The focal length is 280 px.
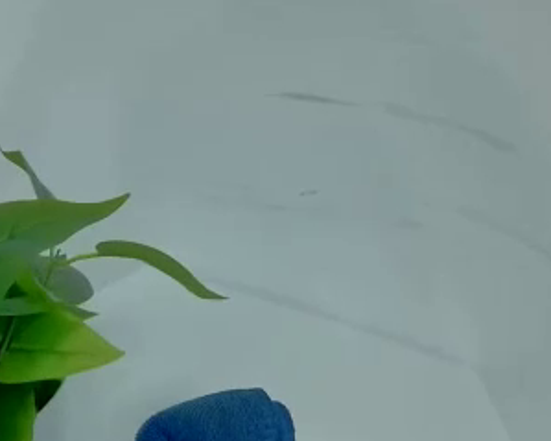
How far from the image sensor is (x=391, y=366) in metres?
0.395

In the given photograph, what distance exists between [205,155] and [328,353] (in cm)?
34.5

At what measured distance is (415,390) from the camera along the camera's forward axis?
1.271 ft

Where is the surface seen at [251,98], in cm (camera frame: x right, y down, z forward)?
(-2.6, -17.0, 40.5)

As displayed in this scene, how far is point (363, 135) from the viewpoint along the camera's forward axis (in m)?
0.389

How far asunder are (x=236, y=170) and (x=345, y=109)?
0.540ft

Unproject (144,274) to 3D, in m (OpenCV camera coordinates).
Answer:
(-0.223, 0.086, 0.443)

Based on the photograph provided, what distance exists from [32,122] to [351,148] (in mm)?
609

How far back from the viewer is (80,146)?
1.474 feet

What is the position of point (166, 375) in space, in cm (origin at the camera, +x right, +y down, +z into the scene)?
(-18.0, 27.3, 41.7)

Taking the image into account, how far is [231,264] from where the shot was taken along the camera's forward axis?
42.3cm

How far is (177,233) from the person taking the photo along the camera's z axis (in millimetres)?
434

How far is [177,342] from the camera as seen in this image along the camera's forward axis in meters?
0.428

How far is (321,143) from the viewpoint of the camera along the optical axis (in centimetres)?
39.7

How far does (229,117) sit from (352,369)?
0.408 meters

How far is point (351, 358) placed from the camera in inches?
15.87

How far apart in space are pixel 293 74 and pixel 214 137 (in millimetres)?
138

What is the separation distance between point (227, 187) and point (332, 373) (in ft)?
1.050
